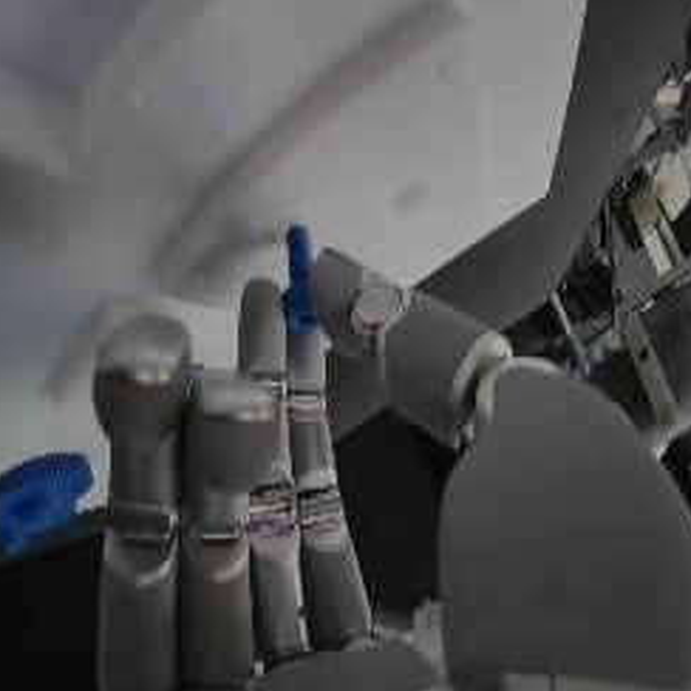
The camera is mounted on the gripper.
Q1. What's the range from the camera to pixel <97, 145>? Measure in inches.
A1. About 3.0 inches.

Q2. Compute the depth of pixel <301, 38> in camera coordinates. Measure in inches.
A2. About 3.2 inches.

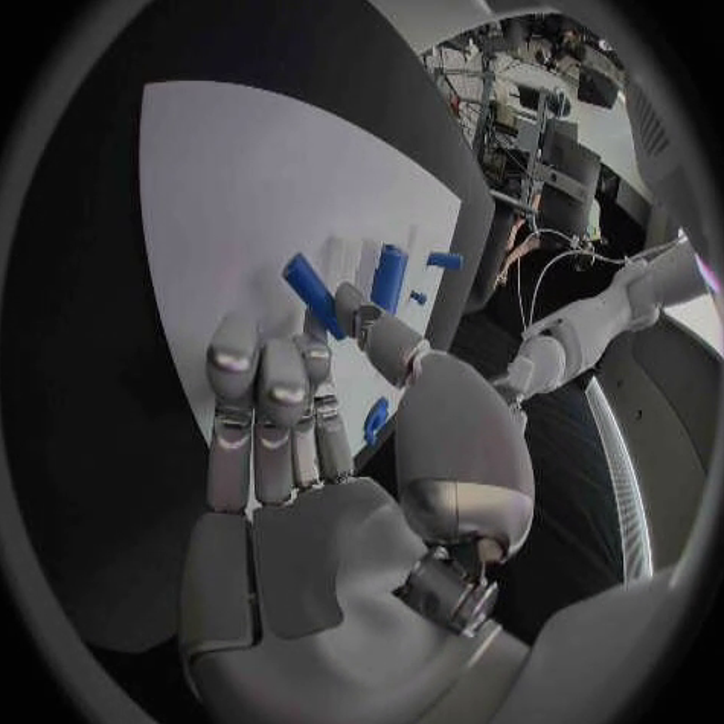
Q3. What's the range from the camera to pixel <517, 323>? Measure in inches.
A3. About 105.0 inches.

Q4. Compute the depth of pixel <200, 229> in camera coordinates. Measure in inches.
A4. About 2.8 inches.

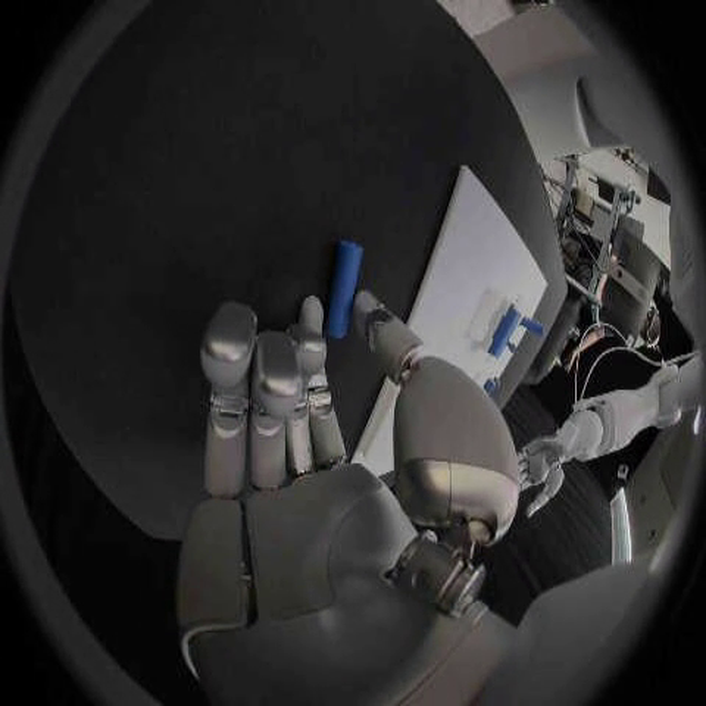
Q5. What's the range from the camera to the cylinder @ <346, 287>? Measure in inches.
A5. About 4.7 inches.

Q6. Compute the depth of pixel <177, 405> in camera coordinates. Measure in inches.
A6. About 4.8 inches.

